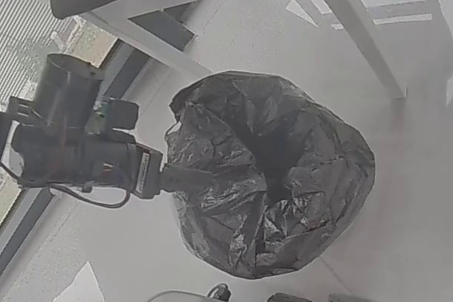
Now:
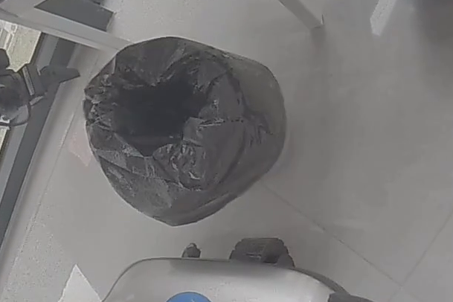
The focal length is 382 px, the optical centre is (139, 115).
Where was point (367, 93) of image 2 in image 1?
[435, 177]
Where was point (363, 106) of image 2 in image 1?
[427, 189]
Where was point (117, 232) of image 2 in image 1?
[149, 251]
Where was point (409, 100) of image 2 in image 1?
out of view
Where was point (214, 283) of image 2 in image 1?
out of view
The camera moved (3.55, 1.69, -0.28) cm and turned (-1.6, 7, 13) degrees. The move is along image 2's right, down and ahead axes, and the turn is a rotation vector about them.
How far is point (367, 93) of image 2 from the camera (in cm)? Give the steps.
Match in image 1: (435, 177)
Lens distortion: too large to triangulate
Depth by eye ~ 52.1 cm
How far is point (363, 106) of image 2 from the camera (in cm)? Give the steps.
Match in image 1: (427, 189)
Lens distortion: too large to triangulate
Depth by eye ~ 52.3 cm
